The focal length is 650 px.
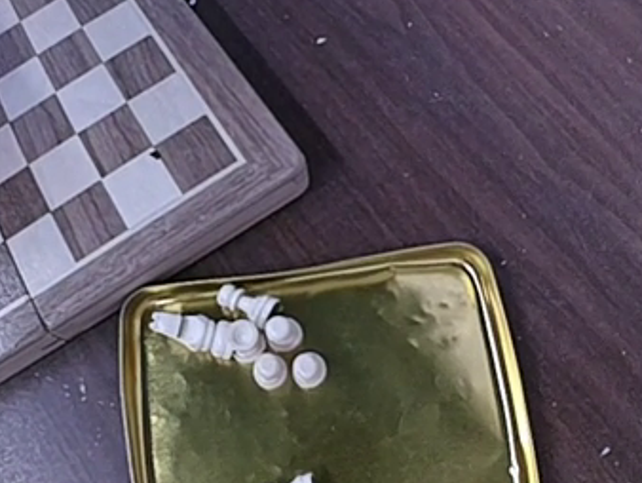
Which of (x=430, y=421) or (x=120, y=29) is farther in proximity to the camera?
(x=120, y=29)

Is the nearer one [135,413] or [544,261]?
[135,413]

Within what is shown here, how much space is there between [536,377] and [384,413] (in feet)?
0.246

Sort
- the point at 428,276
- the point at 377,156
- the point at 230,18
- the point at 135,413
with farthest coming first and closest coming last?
the point at 230,18, the point at 377,156, the point at 428,276, the point at 135,413

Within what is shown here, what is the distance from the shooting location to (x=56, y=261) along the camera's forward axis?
0.929ft

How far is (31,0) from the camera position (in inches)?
13.12

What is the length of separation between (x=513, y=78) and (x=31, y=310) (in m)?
0.281

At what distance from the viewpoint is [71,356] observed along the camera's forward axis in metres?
0.296

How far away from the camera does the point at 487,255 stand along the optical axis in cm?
31.3

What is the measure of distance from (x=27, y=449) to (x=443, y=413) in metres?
0.198

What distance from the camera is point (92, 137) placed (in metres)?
0.303

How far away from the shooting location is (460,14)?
1.185 ft

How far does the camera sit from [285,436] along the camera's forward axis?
28.4 cm

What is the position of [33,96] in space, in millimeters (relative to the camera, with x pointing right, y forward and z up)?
(-152, 312, 75)

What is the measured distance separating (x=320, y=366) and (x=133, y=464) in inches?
3.82

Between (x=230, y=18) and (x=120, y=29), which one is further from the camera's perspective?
(x=230, y=18)

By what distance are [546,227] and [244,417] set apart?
0.176 m

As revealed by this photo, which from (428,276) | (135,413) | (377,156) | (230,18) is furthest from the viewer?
(230,18)

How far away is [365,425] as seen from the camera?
28.5cm

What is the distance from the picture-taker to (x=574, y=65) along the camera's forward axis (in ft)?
1.148

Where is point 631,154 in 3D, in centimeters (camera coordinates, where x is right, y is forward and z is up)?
(17.4, 33.1, 4.5)

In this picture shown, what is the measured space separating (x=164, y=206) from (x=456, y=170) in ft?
0.487

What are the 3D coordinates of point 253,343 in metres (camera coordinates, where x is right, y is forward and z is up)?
(-0.028, 0.270, -0.043)
